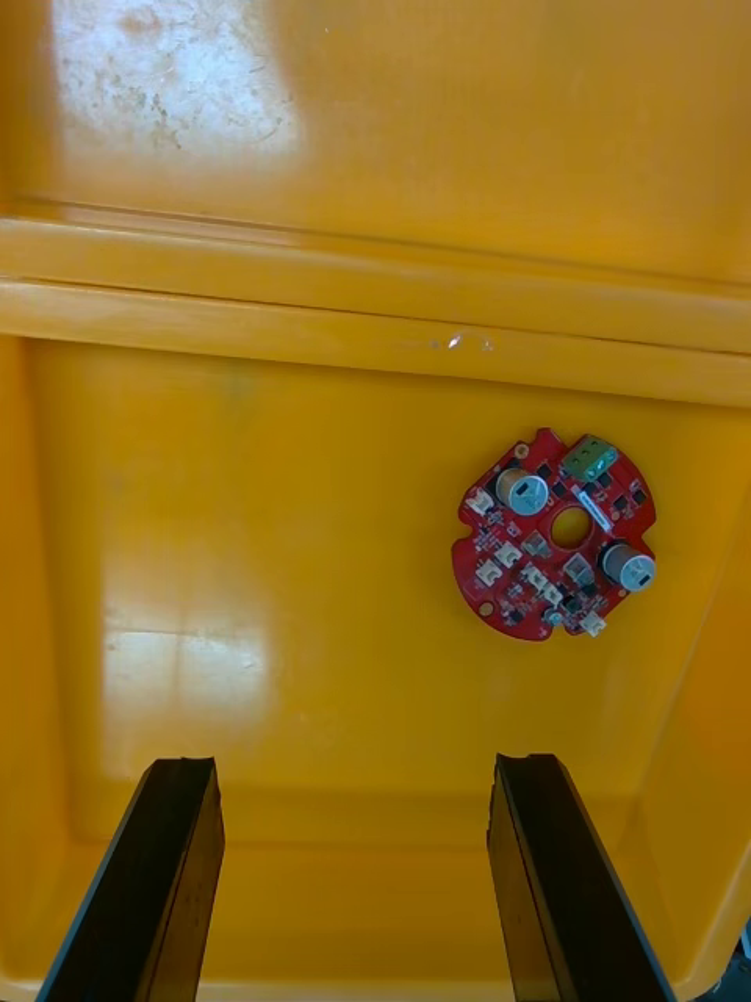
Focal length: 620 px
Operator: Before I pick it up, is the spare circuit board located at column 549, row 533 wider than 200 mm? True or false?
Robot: False
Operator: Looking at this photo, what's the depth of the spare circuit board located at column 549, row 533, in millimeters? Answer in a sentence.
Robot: Its depth is about 257 mm.
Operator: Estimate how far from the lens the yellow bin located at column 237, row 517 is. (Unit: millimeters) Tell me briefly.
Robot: Around 256 mm.
